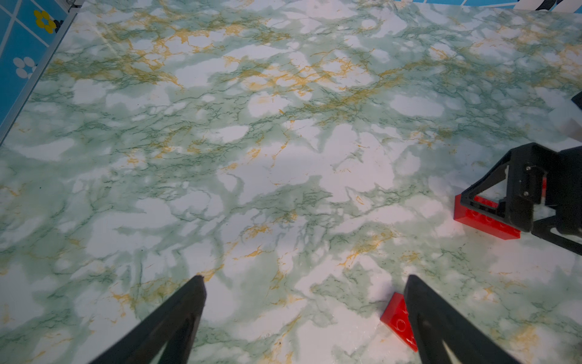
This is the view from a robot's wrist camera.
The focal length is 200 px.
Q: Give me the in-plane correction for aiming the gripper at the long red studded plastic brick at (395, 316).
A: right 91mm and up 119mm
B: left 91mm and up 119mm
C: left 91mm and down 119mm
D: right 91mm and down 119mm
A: D
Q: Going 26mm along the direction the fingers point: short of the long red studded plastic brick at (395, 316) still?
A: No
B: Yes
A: B
